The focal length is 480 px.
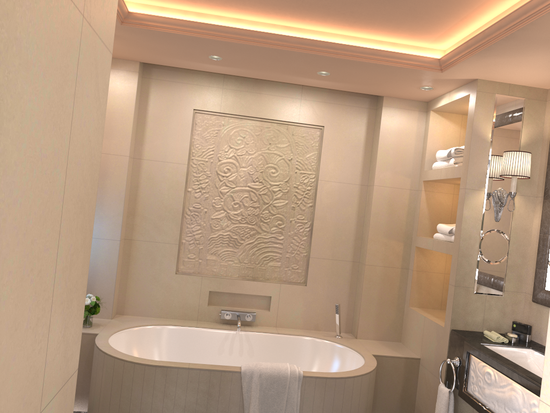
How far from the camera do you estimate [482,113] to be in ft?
10.2

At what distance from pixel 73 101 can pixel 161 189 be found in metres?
3.09

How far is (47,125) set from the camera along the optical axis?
65cm

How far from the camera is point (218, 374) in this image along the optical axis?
2798 millimetres

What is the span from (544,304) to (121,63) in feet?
11.0

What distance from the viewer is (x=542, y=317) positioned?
2978 mm

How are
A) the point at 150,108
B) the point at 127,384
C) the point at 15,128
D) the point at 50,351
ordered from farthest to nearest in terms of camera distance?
the point at 150,108, the point at 127,384, the point at 50,351, the point at 15,128

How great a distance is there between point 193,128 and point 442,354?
2.48 m

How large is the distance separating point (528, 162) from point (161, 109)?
2.65 metres

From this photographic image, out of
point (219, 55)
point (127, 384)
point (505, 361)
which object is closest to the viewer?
point (505, 361)

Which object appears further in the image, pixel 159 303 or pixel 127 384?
pixel 159 303

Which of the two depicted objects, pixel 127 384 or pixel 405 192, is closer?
pixel 127 384

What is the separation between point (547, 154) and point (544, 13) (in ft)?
4.16

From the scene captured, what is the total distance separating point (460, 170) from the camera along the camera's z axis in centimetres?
320

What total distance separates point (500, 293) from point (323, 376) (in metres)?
1.31

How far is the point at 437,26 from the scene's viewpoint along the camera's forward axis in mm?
2711

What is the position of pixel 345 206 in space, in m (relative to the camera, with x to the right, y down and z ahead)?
(0.58, 0.00, 3.95)

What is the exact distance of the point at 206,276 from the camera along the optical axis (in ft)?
12.6

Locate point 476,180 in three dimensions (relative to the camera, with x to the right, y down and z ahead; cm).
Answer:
(132, -17, 312)

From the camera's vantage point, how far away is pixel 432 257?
3808mm

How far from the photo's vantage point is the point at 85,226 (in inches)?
35.3

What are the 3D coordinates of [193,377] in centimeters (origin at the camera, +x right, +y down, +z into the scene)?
(-48, 100, 278)
